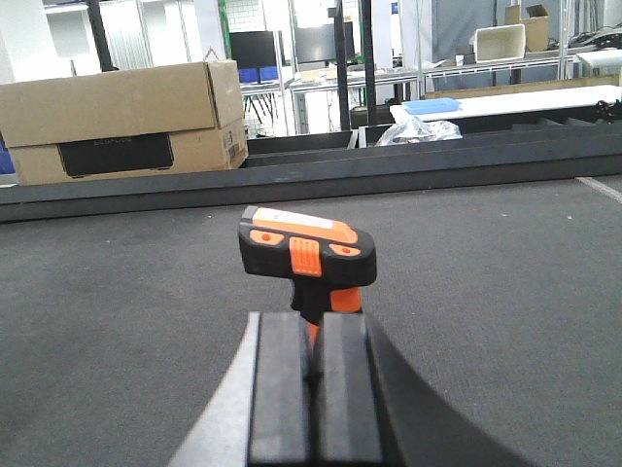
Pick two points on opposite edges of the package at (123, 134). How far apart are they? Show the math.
Real size ≈ 22.6 cm
Endpoints: (117, 71), (127, 176)
Size in the image = √((127 − 117)² + (176 − 71)²) = 105 px
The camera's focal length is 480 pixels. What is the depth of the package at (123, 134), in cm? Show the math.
Depth = focal length × real size ÷ size in the image = 480 × 22.6 ÷ 105 = 103.3 cm
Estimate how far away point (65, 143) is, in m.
1.052
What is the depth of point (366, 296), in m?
0.604
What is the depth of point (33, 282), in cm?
76.5
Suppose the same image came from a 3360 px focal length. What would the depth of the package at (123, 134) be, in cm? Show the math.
Depth = focal length × real size ÷ size in the image = 3360 × 22.6 ÷ 105 = 723.2 cm
